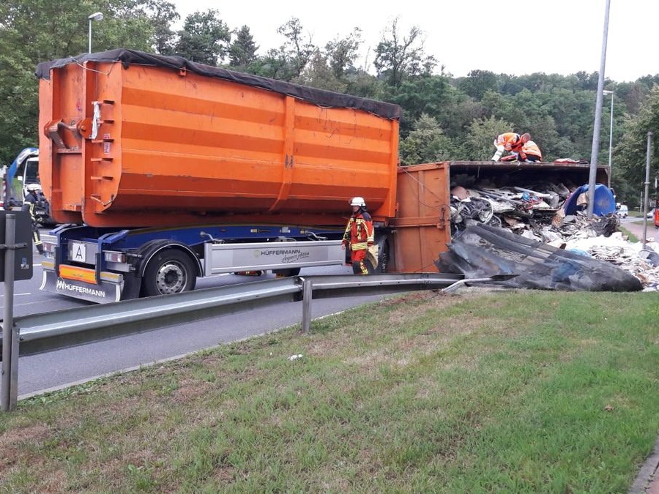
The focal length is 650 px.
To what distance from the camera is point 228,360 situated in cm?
588

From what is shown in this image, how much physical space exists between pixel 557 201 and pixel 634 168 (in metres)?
35.4

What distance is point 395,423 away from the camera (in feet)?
13.3

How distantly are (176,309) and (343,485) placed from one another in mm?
2731

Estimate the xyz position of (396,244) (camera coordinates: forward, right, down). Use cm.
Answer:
(1243, 130, -4)

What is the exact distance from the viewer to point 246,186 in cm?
947

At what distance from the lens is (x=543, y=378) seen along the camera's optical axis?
4.87 meters

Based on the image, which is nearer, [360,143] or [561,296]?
[561,296]

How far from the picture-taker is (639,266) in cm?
1137

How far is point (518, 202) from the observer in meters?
12.7

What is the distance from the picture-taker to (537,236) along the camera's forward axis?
41.5ft

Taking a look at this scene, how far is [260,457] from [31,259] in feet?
7.11

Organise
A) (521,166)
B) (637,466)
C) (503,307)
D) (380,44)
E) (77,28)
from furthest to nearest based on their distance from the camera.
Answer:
(380,44)
(77,28)
(521,166)
(503,307)
(637,466)

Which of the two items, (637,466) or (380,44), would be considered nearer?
(637,466)

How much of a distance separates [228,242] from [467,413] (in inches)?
259

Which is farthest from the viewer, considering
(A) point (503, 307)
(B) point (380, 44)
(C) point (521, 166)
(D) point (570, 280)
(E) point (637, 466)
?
(B) point (380, 44)

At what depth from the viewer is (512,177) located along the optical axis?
44.5ft

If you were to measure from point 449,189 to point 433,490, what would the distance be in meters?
8.87

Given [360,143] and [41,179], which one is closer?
[41,179]

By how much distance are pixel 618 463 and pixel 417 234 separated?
866cm

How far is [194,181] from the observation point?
8825 millimetres

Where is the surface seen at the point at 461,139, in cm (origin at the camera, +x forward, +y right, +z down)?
(5697, 1177, -958)

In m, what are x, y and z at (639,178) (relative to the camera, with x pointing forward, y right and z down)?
(45.25, 22.16, -4.87)
